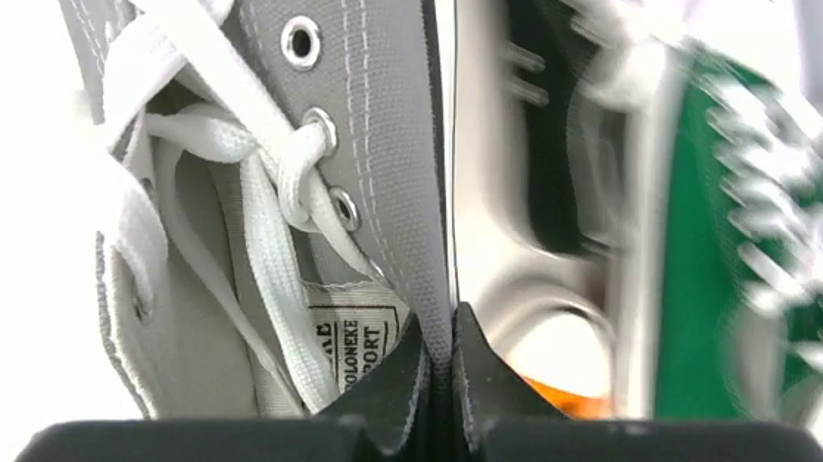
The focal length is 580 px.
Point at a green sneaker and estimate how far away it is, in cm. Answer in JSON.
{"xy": [744, 161], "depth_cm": 27.9}
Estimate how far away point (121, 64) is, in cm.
12.0
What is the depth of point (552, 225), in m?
0.286
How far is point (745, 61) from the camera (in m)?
0.292
